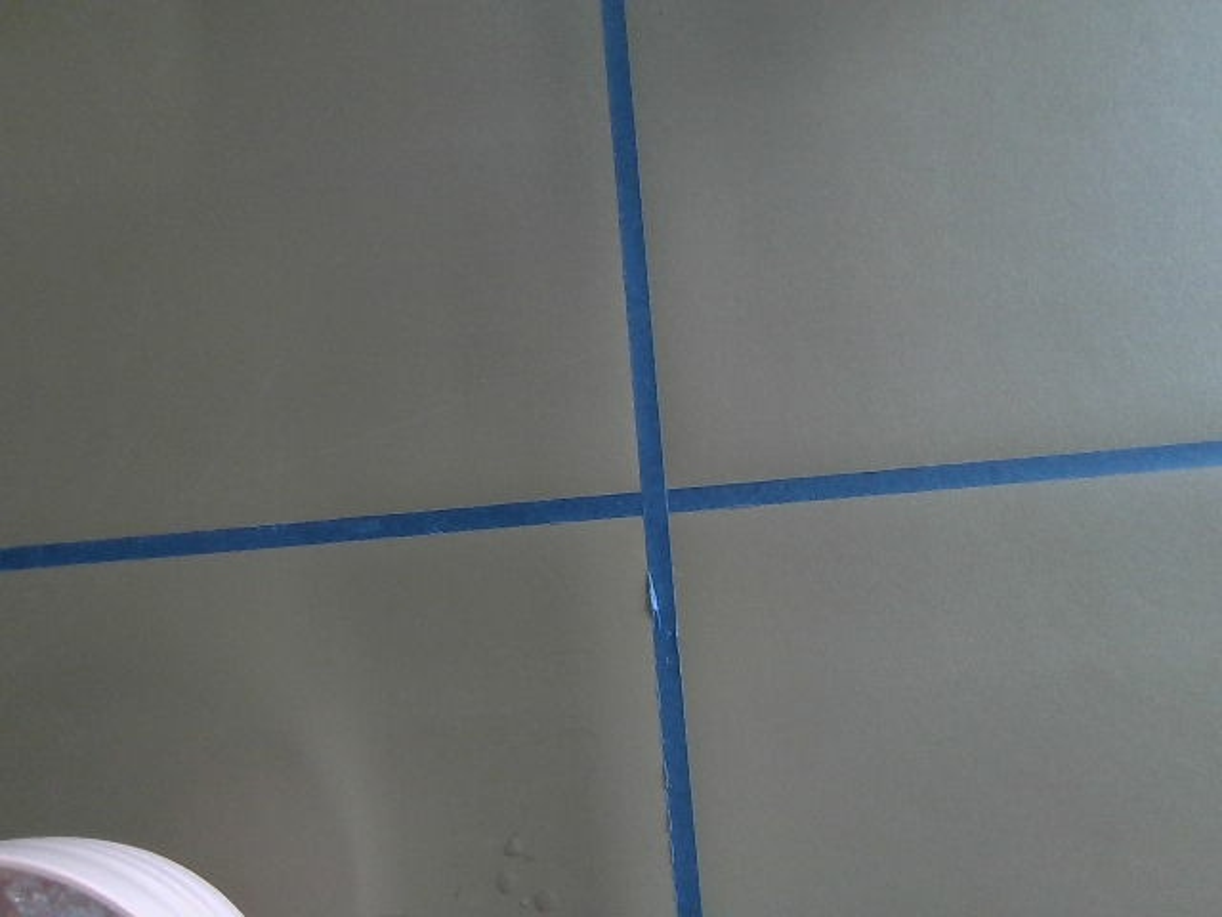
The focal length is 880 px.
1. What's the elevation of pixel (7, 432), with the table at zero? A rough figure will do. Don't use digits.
Zero centimetres.
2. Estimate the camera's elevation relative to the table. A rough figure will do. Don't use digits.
Thirty-seven centimetres.
